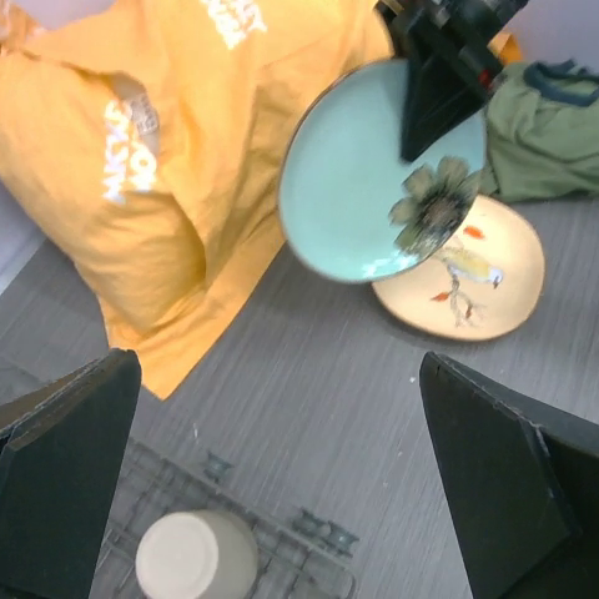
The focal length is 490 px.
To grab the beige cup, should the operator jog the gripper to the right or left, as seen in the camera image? Left
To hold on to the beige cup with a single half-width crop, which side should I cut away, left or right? Right
